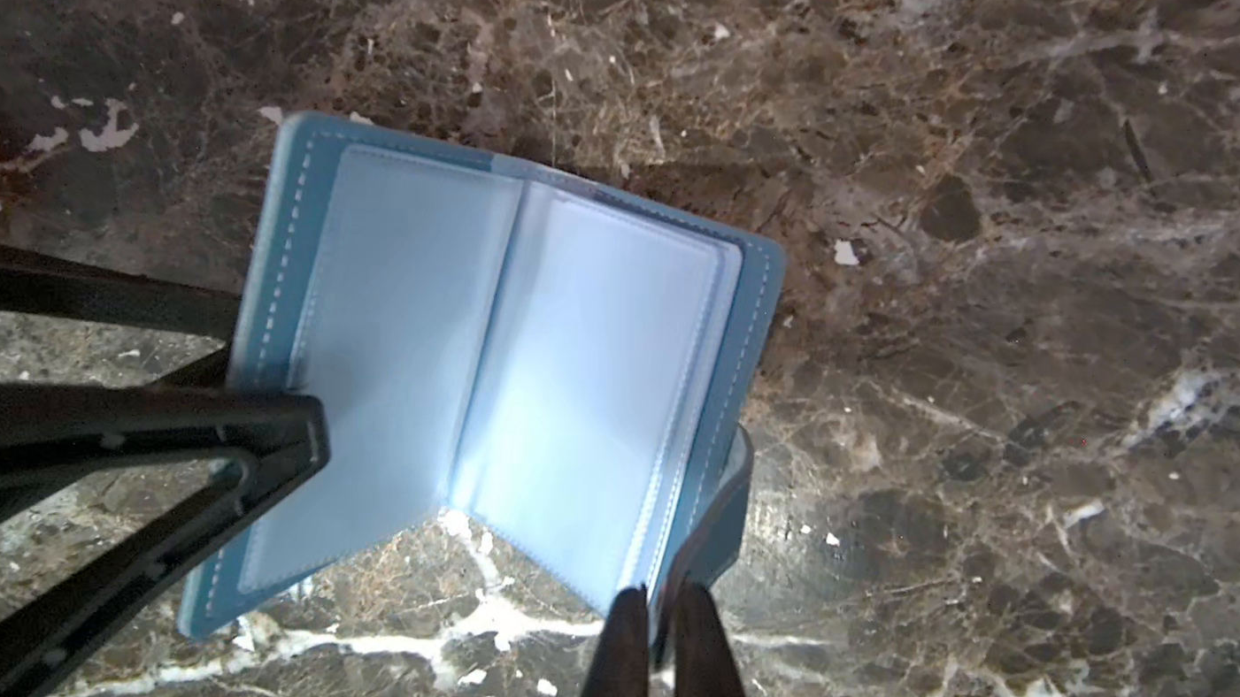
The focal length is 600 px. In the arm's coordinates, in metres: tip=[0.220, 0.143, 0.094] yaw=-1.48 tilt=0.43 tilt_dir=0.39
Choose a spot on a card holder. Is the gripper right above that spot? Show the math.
Card holder: at (518, 326)
Going straight down, the gripper lands at: (669, 523)
Offset right in the image ≈ -0.041 m
Offset up in the image ≈ 0.036 m
Image right, in the arm's axes = (cos(yaw), sin(yaw)) = (cos(-1.48), sin(-1.48)) = (0.091, -0.996)
Image up, in the arm's axes = (-sin(yaw), cos(yaw)) = (0.996, 0.091)
Move = offset right · image right + offset up · image up = -0.041 · (0.091, -0.996) + 0.036 · (0.996, 0.091) = (0.032, 0.044) m
Target = tip + move = (0.220, 0.143) + (0.032, 0.044) = (0.252, 0.187) m
Distance to move = √(0.032² + 0.044²) = 0.054 m
Lined up (within 0.02 m)? 0.054 ≥ 0.02, so no
